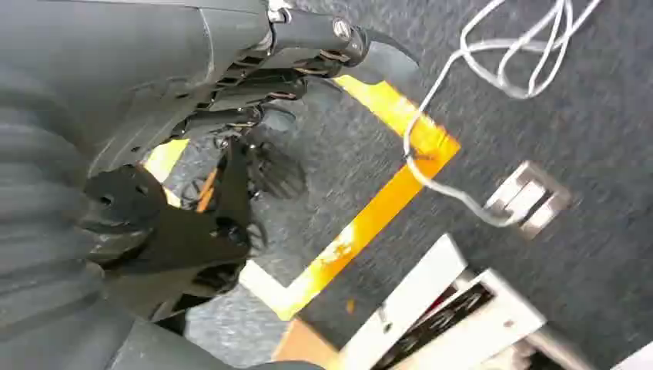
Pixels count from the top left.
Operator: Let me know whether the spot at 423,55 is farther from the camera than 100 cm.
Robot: No.
